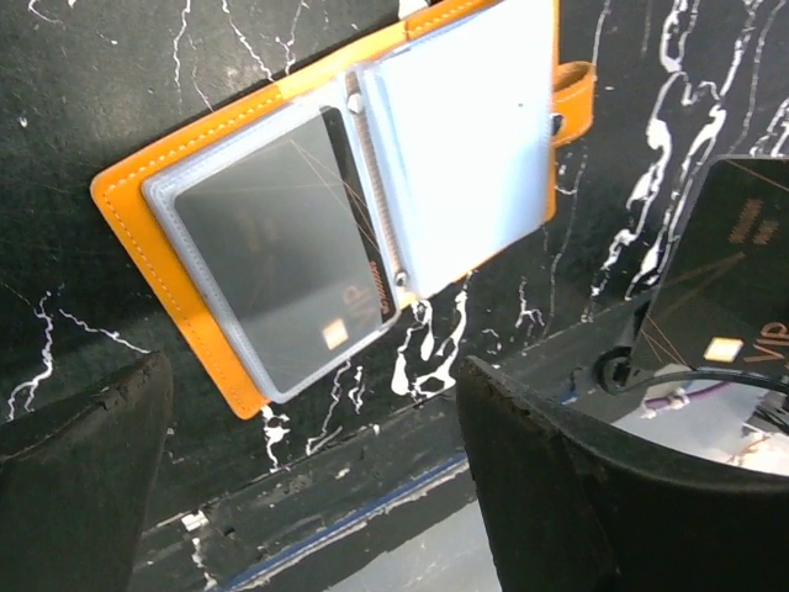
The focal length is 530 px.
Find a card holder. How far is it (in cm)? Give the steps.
Pixel: (317, 204)
Endpoints: (164, 304), (558, 68)
Apparent span = √((558 − 164)² + (304 − 68)²) = 459 px
True span ≈ 15.1 cm
Distance = focal length × true span ÷ apparent span = 530 × 15.1 ÷ 459 = 17.4 cm
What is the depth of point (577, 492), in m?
0.079
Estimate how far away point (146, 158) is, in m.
0.138
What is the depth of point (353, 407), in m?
0.240
